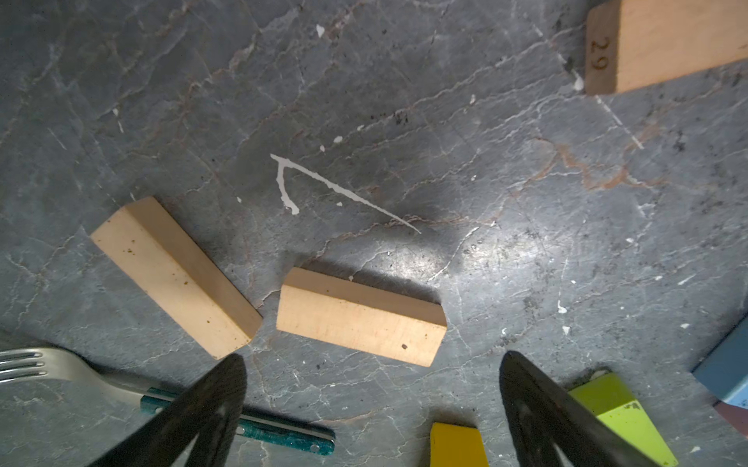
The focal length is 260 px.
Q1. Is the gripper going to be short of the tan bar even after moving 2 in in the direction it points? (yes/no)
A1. No

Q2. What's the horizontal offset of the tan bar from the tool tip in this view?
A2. Should be 0.2 in to the left.

